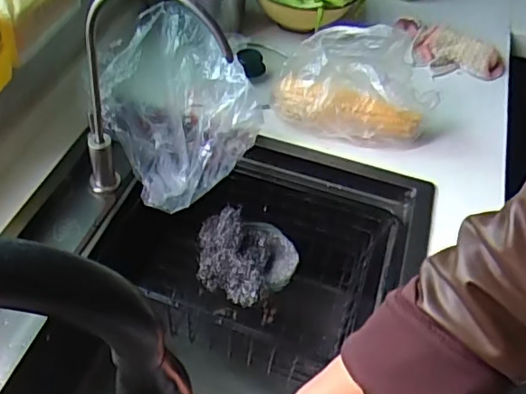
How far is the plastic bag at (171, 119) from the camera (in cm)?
74.0
